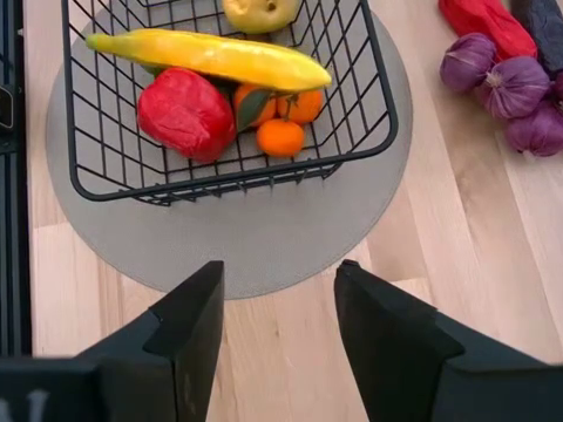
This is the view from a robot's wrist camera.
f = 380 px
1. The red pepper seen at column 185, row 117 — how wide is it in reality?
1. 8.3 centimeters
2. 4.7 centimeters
1
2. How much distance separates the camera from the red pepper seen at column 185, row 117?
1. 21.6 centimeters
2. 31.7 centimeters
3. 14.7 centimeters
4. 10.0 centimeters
2
